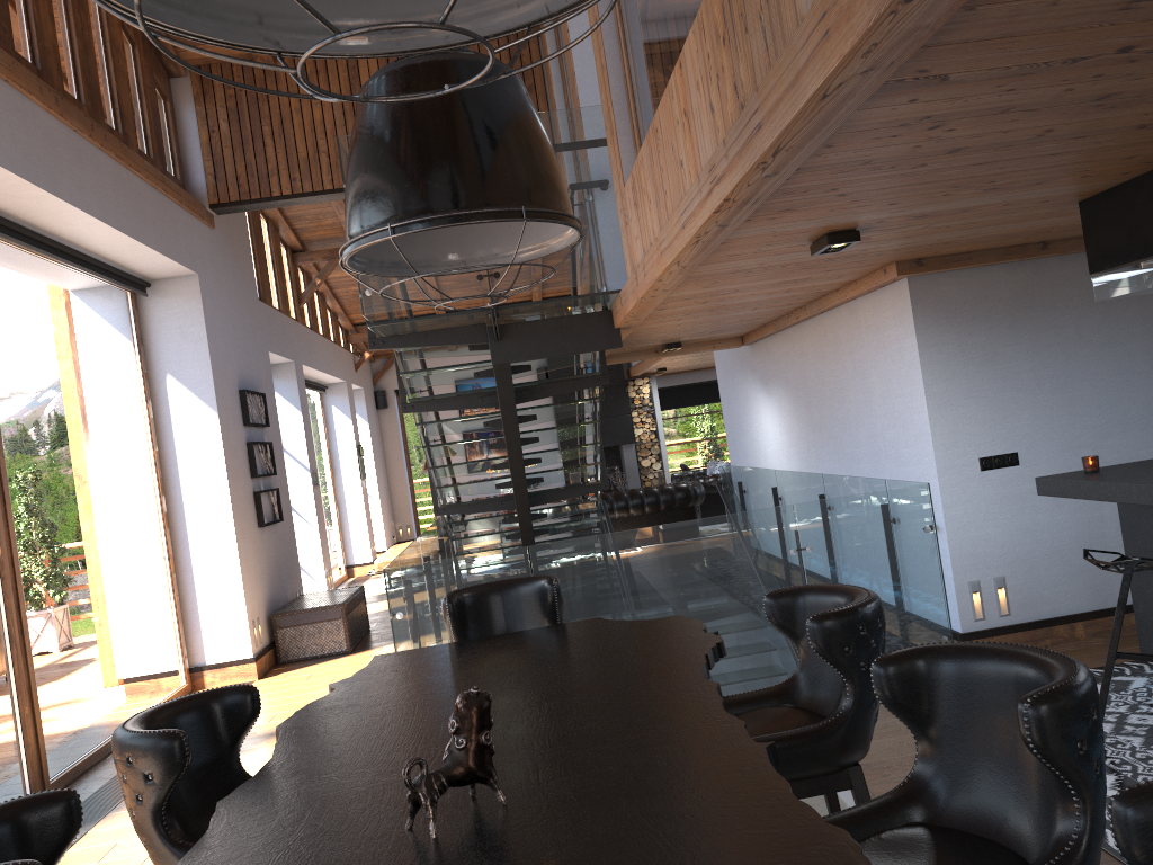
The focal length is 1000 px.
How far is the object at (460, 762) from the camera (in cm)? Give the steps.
Edges: (488, 693), (407, 829)
Physical size ≈ 32.2 cm
Apparent size = sqrt((488 - 407)^2 + (829 - 693)^2) = 158 px
Distance = focal length * physical size / apparent size = 1000 * 32.2 / 158 = 203.8 cm
